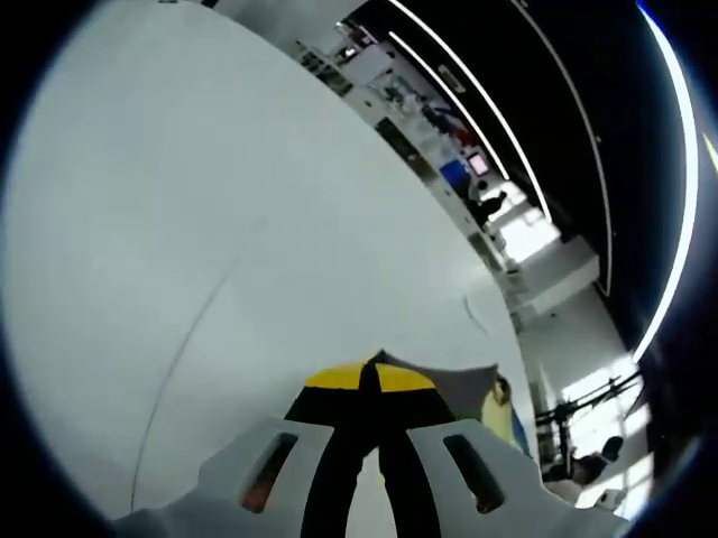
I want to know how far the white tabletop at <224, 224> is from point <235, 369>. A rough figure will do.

107 millimetres.

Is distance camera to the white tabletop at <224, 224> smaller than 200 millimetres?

Yes.

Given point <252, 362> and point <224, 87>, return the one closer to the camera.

Point <252, 362>.

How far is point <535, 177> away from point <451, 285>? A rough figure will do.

5429 millimetres.

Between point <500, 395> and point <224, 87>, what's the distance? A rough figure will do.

793 millimetres.

